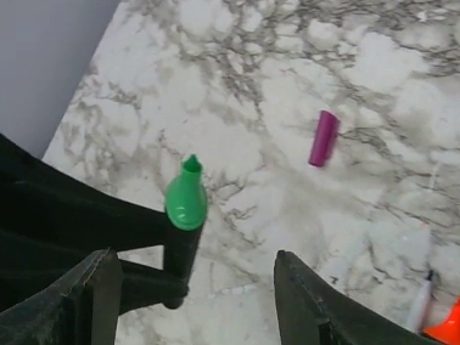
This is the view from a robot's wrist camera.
Considering only the image's vertical axis, the way the green cap at (184, 197) lies from the magenta cap at (327, 126) is down.
The side of the image the green cap at (184, 197) must move toward to reach the magenta cap at (327, 126) is the right.
depth from camera, the magenta cap at (327, 126) vs the green cap at (184, 197): farther
